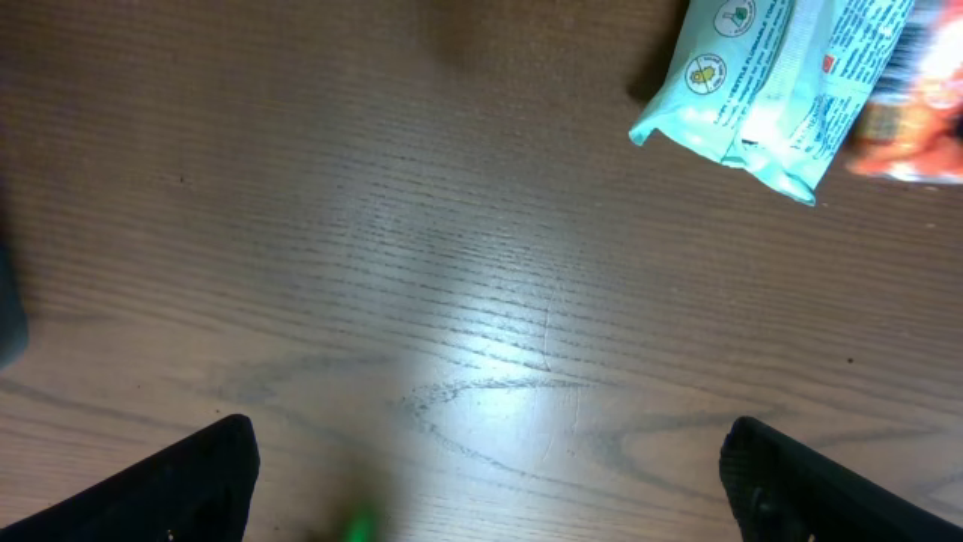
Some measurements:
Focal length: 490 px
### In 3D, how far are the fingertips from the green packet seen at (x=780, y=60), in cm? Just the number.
15.9

